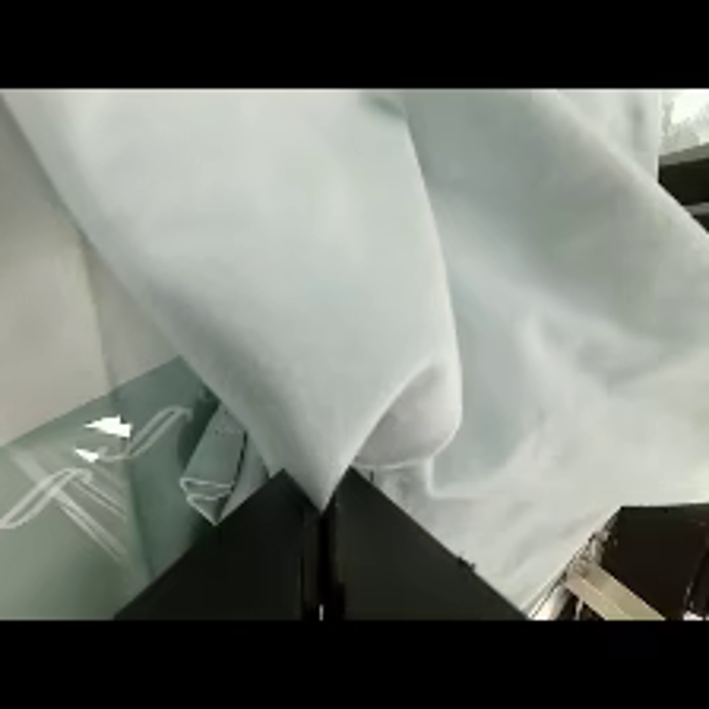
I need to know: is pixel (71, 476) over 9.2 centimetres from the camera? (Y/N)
Y
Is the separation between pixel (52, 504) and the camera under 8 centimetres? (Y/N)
N
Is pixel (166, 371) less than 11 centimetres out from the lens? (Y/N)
N
